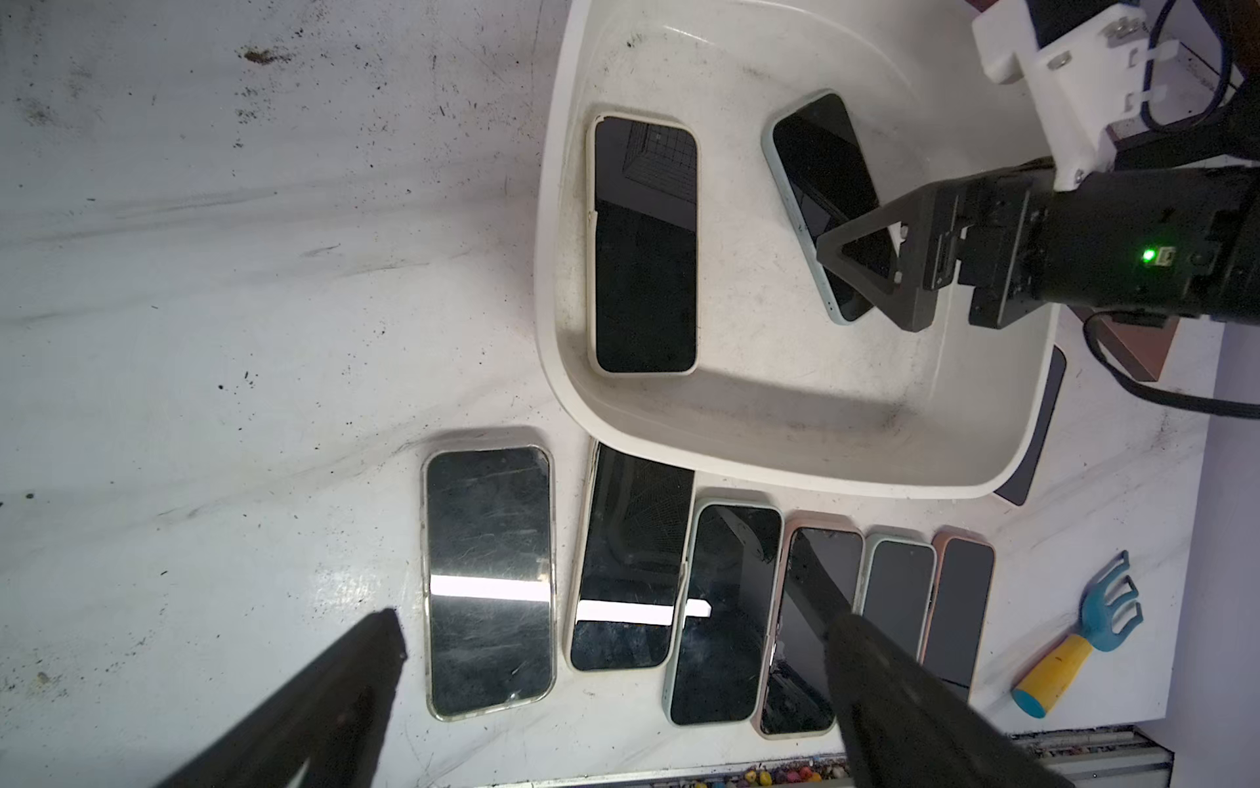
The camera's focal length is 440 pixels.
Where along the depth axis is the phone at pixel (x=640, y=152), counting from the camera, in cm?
28.1 cm
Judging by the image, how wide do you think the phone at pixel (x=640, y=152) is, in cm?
7.4 cm
